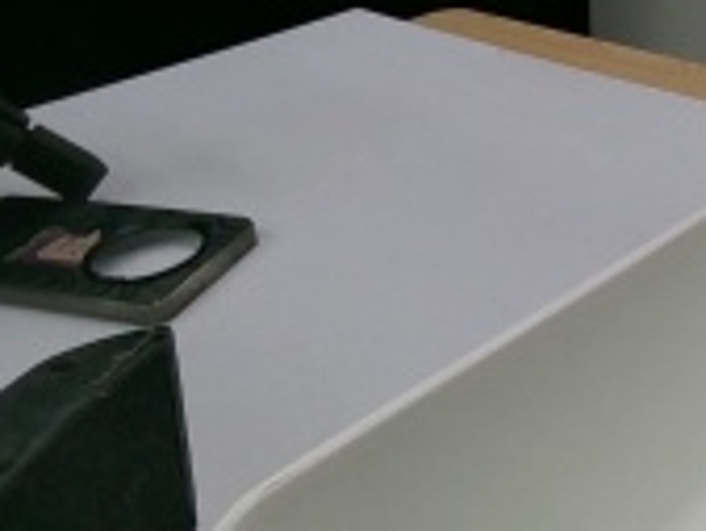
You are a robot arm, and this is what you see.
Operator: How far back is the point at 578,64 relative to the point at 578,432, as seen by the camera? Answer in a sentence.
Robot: The additional distance from the camera to the point at 578,64, beyond the point at 578,432, is 437 mm.
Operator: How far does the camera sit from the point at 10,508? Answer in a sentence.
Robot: The range from the camera to the point at 10,508 is 68 mm.
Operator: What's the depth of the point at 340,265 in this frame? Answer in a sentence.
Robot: From the viewpoint of this photo, the point at 340,265 is 415 mm away.
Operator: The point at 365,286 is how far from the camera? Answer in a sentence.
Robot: Seen from the camera, the point at 365,286 lies at a depth of 396 mm.
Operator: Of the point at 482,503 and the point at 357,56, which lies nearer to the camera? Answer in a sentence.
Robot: Out of the point at 482,503 and the point at 357,56, closest to the camera is the point at 482,503.
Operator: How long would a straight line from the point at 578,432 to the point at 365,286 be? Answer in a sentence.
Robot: Taking depth into account, the point at 578,432 and the point at 365,286 are 203 mm apart.
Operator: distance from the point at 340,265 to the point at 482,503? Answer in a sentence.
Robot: The vector from the point at 340,265 to the point at 482,503 has a length of 234 mm.
